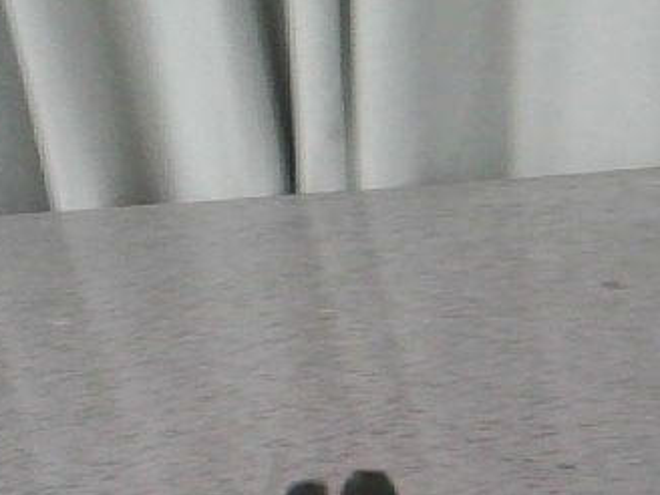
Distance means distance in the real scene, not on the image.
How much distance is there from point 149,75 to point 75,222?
0.407 feet

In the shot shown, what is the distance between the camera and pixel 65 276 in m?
0.654

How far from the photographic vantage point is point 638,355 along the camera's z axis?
1.581 feet

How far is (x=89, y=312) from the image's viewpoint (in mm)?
597

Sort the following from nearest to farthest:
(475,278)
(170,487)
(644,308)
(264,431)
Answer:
(170,487)
(264,431)
(644,308)
(475,278)

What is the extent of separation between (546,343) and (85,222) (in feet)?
1.268

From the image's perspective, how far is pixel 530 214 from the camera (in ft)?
2.165

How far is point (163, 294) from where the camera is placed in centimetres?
61.0

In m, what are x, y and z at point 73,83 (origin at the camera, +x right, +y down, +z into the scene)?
(-0.192, -0.123, 0.750)

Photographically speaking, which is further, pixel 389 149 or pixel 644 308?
pixel 389 149

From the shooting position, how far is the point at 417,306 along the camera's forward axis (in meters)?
0.557

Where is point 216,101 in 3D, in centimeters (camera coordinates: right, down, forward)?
(-8.4, -10.7, 73.4)

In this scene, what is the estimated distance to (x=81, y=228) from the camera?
2.404ft

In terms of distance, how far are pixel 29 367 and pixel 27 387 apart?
0.92 inches

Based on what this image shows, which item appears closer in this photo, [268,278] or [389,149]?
[268,278]

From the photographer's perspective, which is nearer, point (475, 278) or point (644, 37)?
point (475, 278)

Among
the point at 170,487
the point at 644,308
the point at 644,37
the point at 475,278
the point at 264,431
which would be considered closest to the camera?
the point at 170,487

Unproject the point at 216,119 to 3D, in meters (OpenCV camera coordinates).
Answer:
(-0.085, -0.095, 0.741)

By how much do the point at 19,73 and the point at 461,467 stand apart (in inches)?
21.18

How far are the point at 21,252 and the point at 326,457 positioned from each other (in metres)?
0.359

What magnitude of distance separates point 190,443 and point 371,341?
119mm

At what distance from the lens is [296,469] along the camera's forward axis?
1.400 feet

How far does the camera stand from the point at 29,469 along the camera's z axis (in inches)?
17.72
